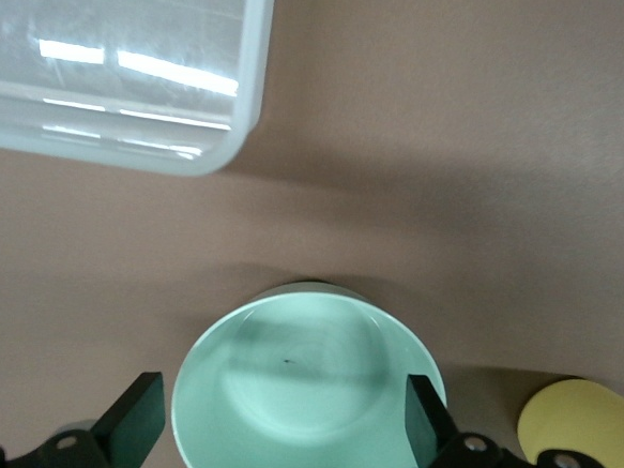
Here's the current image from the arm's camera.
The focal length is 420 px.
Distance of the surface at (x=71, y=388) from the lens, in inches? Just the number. 8.7
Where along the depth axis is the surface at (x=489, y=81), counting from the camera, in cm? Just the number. 18.8
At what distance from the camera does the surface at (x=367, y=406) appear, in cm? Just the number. 22.3
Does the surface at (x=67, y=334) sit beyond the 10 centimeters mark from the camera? yes
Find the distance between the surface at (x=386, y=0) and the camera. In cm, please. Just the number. 18.0
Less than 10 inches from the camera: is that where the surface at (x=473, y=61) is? yes
